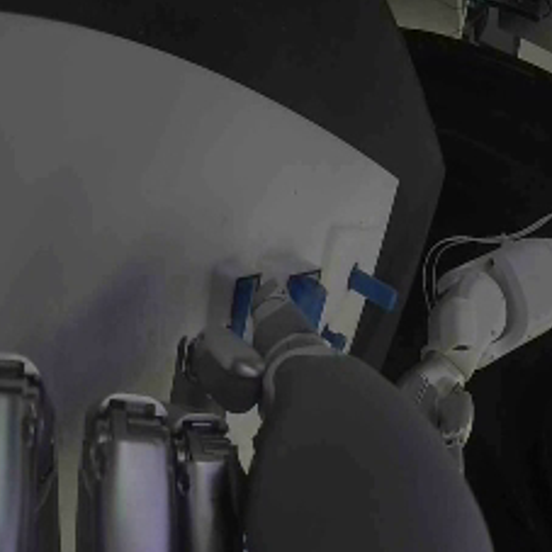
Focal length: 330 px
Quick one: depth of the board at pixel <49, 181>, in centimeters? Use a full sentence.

The z-distance from the camera to the board at pixel <49, 181> is 7.8 centimeters.

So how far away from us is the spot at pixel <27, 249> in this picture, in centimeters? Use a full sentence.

From where the picture was taken, the spot at pixel <27, 249> is about 7.6 centimeters away.

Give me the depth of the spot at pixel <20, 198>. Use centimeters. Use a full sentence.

The estimated depth of the spot at pixel <20, 198> from the camera is 7.2 centimeters.

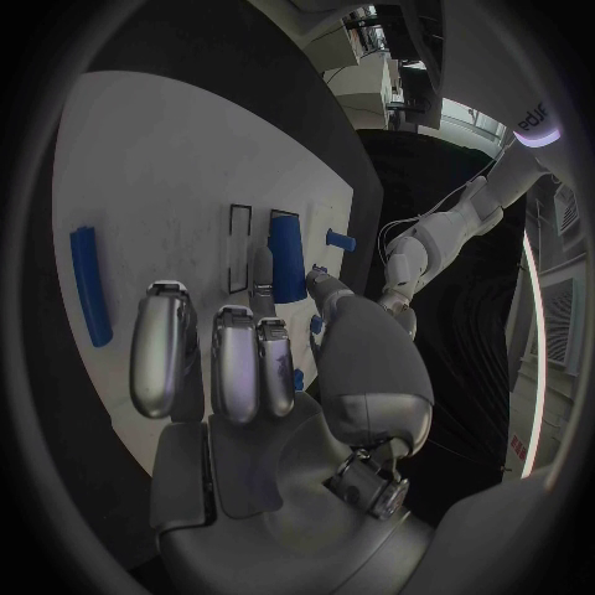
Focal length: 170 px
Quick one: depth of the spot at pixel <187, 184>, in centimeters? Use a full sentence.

The z-distance from the camera to the spot at pixel <187, 184> is 8.4 centimeters.

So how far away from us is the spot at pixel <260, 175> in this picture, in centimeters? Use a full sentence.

From where the picture was taken, the spot at pixel <260, 175> is about 12.7 centimeters away.

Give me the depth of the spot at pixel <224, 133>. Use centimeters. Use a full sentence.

The estimated depth of the spot at pixel <224, 133> from the camera is 9.1 centimeters.

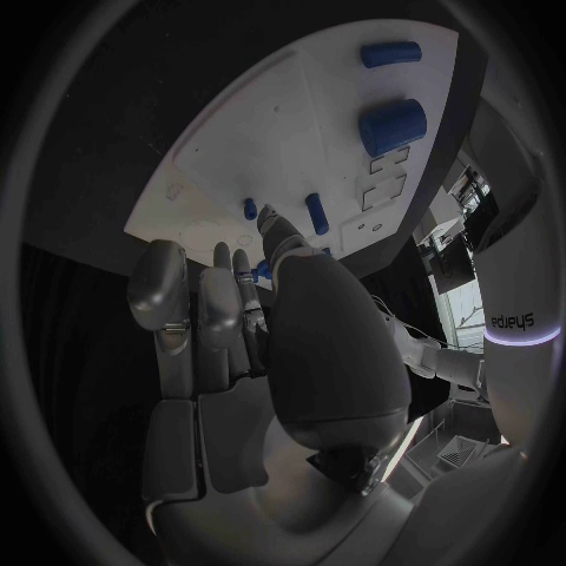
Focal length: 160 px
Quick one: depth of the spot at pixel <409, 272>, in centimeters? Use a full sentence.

The z-distance from the camera to the spot at pixel <409, 272> is 113.2 centimeters.

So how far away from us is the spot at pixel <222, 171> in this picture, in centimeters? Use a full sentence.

From where the picture was taken, the spot at pixel <222, 171> is about 11.3 centimeters away.

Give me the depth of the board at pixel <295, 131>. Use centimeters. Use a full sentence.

The estimated depth of the board at pixel <295, 131> from the camera is 10.0 centimeters.

